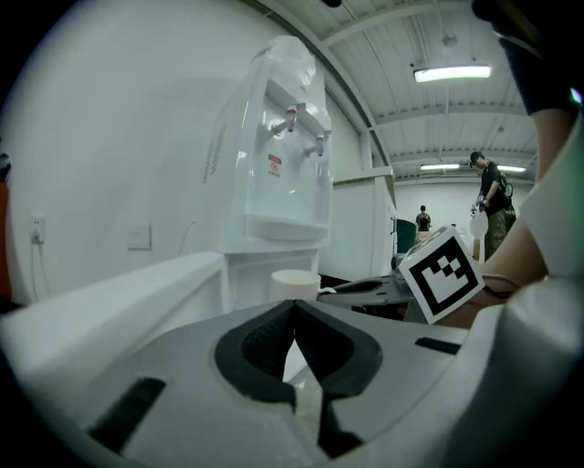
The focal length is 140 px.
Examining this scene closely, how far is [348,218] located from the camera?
0.750m

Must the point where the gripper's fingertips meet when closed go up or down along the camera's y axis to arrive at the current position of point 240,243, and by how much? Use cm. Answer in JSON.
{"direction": "up", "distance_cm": 3.9}

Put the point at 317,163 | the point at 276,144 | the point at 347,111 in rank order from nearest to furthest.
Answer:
the point at 276,144, the point at 317,163, the point at 347,111

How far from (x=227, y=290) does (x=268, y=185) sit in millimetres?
197

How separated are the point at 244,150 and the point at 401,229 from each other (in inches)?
75.67

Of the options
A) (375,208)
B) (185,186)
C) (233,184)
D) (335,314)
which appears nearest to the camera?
(335,314)

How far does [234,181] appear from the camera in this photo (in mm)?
180

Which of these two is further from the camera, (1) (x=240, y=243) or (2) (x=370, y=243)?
(2) (x=370, y=243)

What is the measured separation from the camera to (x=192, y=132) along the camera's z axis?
16.00 inches

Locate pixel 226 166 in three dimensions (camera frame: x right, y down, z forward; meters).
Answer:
(-0.110, -0.112, 0.206)

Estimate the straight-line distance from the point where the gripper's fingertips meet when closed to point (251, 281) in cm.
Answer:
17.4

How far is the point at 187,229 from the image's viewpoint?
0.438m

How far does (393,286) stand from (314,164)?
0.349 metres

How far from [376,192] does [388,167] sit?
0.467 feet

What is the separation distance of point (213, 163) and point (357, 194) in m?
0.702

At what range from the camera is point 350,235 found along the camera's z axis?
73.7 cm

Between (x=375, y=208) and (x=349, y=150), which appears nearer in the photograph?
(x=375, y=208)

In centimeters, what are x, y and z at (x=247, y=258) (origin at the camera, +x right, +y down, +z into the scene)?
(-8.0, 4.5, 23.7)

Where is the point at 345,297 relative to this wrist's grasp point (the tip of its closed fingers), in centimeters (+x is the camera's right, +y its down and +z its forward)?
(6.2, 3.2, 5.6)

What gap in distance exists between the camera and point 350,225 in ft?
2.424

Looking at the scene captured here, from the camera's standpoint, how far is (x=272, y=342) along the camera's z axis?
0.248ft

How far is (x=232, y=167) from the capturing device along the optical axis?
190mm

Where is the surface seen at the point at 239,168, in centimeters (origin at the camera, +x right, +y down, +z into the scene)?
(-7.7, -9.4, 18.4)

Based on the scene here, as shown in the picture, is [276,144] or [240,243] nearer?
[240,243]

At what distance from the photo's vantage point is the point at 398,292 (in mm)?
124

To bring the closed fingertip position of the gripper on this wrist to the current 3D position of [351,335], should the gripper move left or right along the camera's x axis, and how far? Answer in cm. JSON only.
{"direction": "right", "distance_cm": 2.2}

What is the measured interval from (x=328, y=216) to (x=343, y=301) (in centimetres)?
25.6
